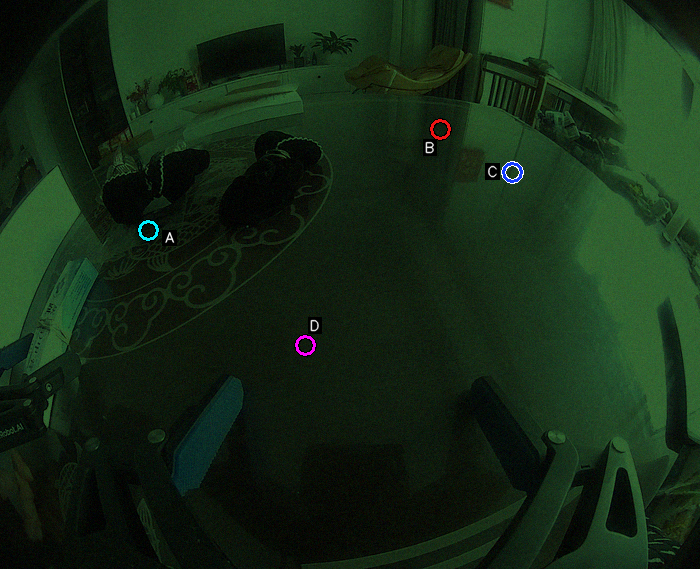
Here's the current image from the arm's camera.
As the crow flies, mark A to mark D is 187 mm.
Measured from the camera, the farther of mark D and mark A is mark A.
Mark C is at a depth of 248 mm.
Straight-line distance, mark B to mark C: 132 mm.
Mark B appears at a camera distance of 315 mm.
